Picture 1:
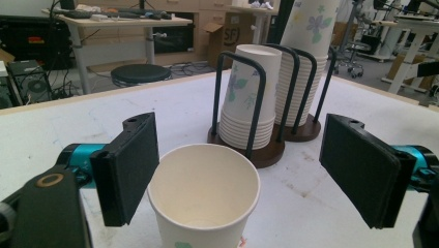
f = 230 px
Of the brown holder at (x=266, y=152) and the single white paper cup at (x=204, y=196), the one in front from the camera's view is the single white paper cup.
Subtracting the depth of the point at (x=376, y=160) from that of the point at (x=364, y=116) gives 36.8 centimetres.
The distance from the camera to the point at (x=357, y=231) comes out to 21.0 centimetres.
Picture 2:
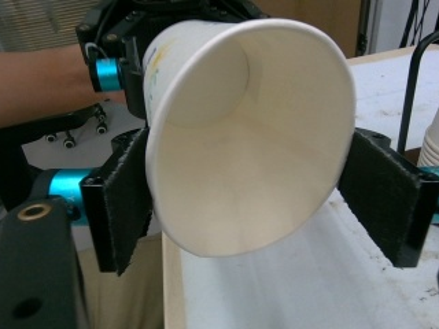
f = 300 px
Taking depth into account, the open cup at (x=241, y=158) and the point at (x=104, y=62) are 7.6 centimetres apart.
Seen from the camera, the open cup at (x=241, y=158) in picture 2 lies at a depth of 12.7 centimetres.
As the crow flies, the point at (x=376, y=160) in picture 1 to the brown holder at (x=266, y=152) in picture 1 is 21.9 centimetres.
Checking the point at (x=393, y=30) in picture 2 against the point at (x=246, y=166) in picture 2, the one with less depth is the point at (x=246, y=166) in picture 2.
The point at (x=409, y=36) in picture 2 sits 170.5 centimetres from the camera.
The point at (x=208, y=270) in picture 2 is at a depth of 23.2 centimetres.
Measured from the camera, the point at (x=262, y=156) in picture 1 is 28.2 centimetres away.
